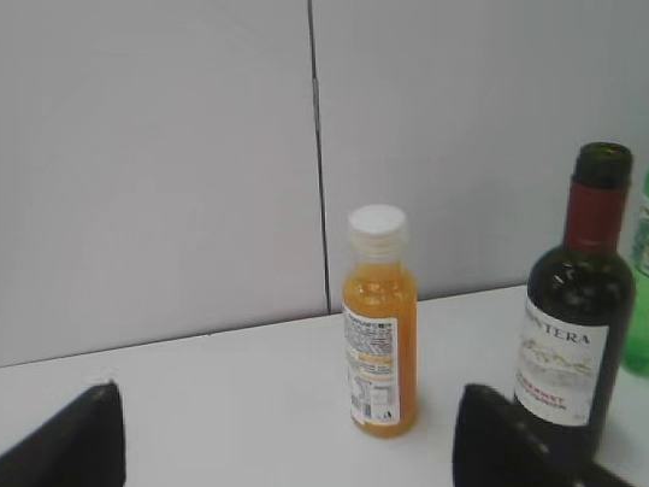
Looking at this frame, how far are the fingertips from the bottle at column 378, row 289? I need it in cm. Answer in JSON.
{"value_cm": 29.1}

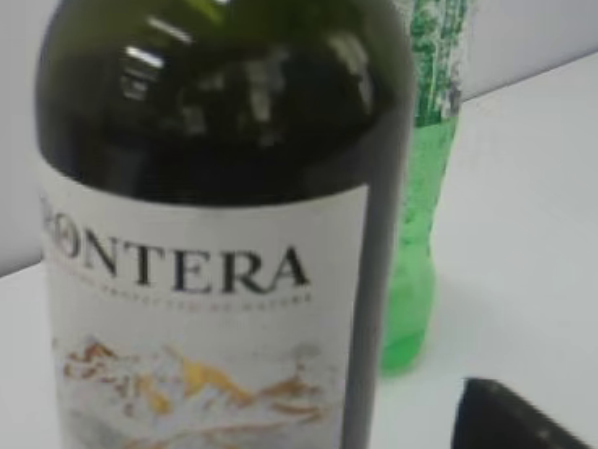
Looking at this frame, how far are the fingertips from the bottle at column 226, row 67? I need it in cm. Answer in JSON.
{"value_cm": 5.6}

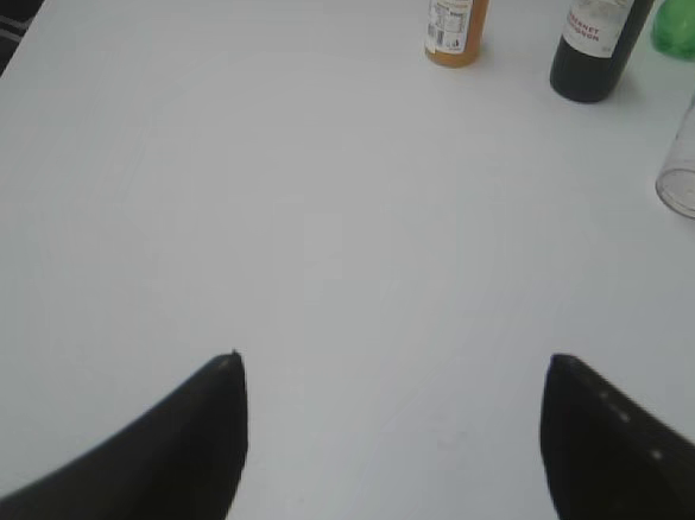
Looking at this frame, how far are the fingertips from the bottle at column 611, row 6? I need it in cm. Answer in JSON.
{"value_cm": 42.4}

